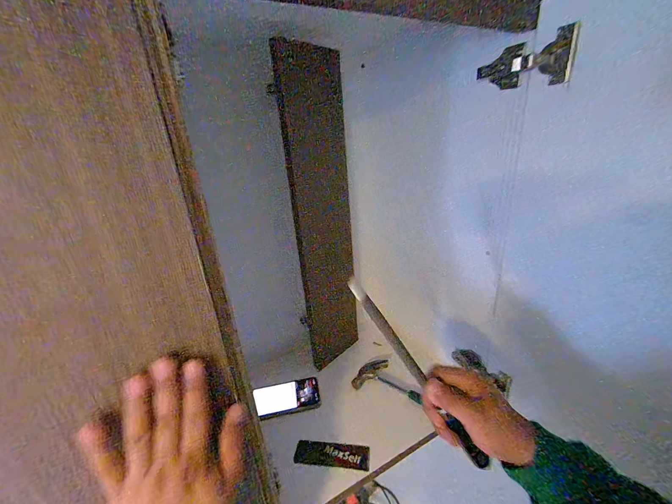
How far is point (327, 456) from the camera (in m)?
0.51
